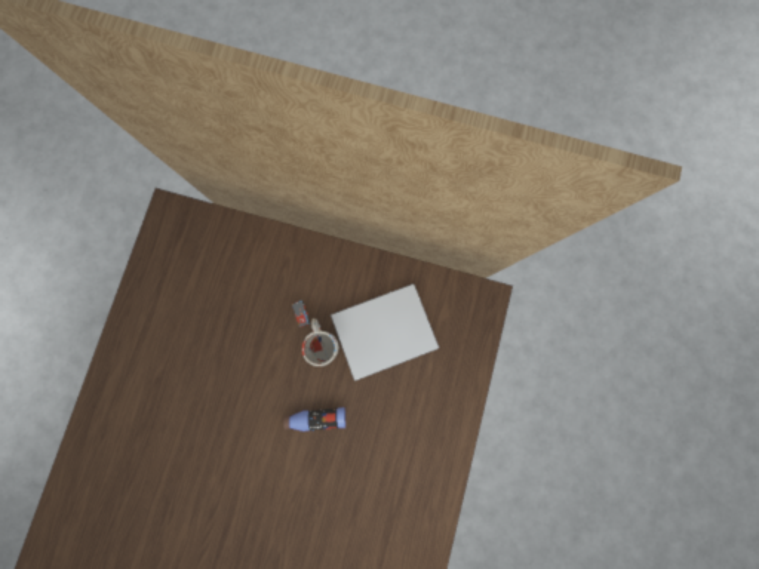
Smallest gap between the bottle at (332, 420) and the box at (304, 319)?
~19.5 centimetres
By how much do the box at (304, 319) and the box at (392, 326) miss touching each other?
~5.6 centimetres
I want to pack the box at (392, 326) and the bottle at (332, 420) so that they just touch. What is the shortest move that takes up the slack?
~6.7 centimetres
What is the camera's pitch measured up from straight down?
~7°
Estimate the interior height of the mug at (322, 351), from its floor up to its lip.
~8.7 centimetres
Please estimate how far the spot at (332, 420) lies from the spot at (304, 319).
~24.2 centimetres
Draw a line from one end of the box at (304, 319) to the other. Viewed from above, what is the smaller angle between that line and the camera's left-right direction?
~71°
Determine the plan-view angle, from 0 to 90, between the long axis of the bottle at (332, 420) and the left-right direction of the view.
~5°
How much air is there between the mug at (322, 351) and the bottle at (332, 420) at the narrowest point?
~10.7 centimetres
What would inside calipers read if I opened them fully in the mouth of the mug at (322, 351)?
~6.8 centimetres
